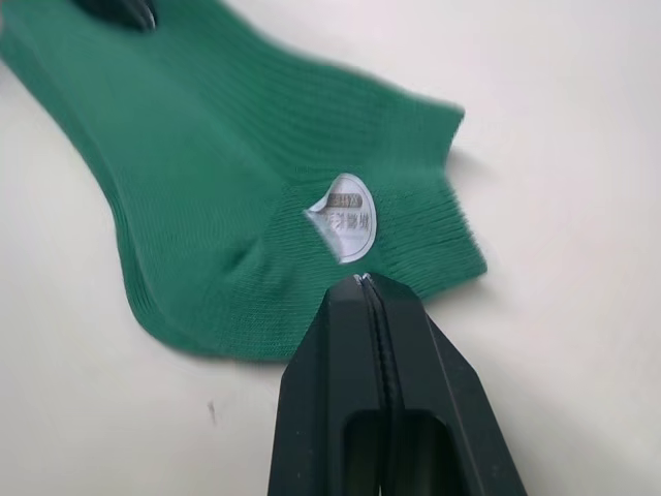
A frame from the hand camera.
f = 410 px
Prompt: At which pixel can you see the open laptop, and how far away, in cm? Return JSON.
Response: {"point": null, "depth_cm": null}

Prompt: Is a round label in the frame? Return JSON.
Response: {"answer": true}

